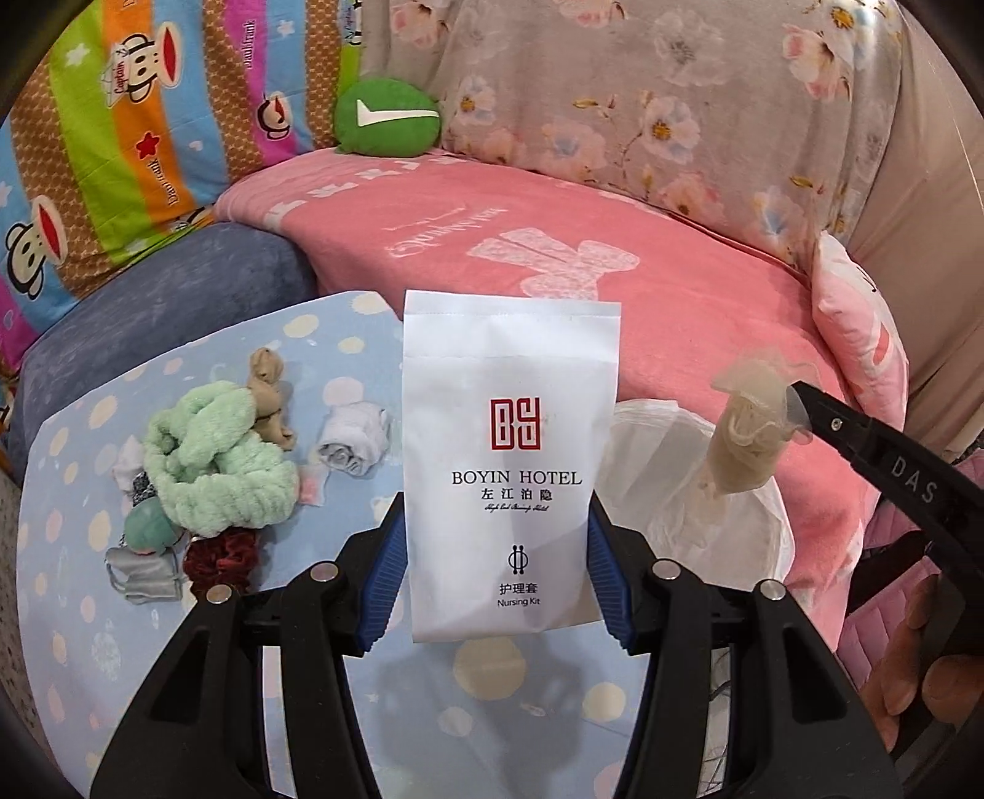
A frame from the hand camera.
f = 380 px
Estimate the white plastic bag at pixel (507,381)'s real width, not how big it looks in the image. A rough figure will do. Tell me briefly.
Best guess: 6 cm.

